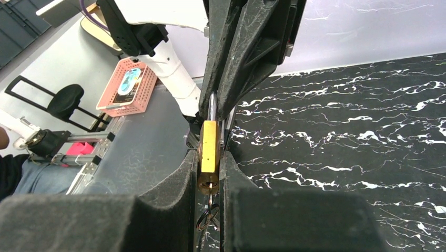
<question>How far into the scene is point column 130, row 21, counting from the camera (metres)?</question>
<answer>0.389</answer>
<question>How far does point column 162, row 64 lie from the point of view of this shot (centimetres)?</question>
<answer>48.4</answer>
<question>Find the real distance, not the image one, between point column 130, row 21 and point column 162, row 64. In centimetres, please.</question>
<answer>11.1</answer>
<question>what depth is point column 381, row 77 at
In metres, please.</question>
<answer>0.615</answer>
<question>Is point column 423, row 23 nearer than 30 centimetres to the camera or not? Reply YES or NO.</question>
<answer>NO.</answer>
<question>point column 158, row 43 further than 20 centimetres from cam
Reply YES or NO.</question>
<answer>YES.</answer>
